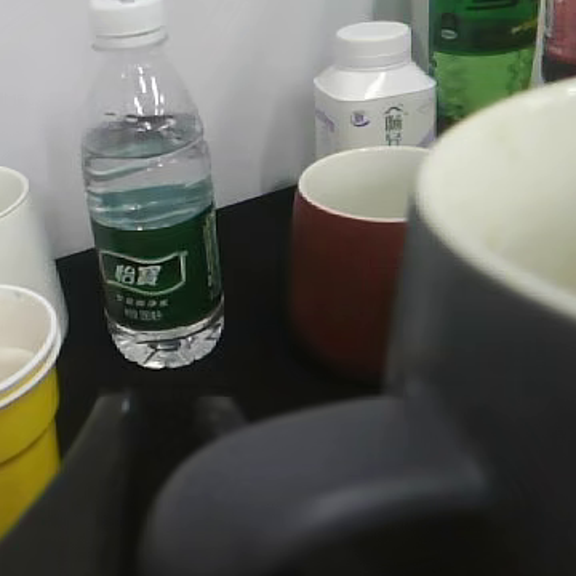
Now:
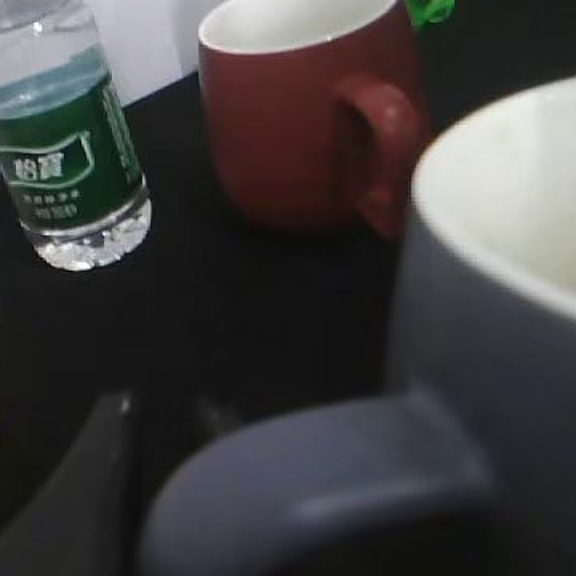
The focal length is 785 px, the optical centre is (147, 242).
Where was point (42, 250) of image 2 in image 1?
[119, 341]
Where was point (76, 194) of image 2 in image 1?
[164, 303]
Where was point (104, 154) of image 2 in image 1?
[196, 273]
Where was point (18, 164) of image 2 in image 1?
[119, 268]
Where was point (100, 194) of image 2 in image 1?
[184, 306]
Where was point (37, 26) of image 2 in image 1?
[162, 159]
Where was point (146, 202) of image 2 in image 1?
[221, 317]
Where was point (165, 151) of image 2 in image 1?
[240, 266]
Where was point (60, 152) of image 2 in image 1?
[158, 265]
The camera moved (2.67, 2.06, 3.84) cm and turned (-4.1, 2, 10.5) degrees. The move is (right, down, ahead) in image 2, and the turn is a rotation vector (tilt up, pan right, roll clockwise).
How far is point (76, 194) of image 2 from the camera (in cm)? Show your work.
In image 1: (164, 303)
Lens distortion: small
Corrected for the turn = (164, 303) rotated by (4.1, -2, -10.5) degrees = (142, 245)
Parallax in x = 142 - 76 = 66 px
Pixels from centre = 142 - 147 = -5 px
Depth = (focal length * move right - pixels from centre * move ahead) / parallax = (785 * 2.67 - (-5) * 3.84) / 66 = (2095.95 - (-19.2)) / 66 = 2115.15 / 66 = 32.0 cm
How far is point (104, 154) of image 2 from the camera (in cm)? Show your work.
In image 1: (196, 273)
Lens distortion: small
Corrected for the turn = (196, 273) rotated by (4.1, -2, -10.5) degrees = (168, 210)
Parallax in x = 168 - 104 = 64 px
Pixels from centre = 168 - 147 = 21 px
Depth = (focal length * move right - pixels from centre * move ahead) / parallax = (785 * 2.67 - 21 * 3.84) / 64 = (2095.95 - 80.64) / 64 = 2015.31 / 64 = 31.5 cm
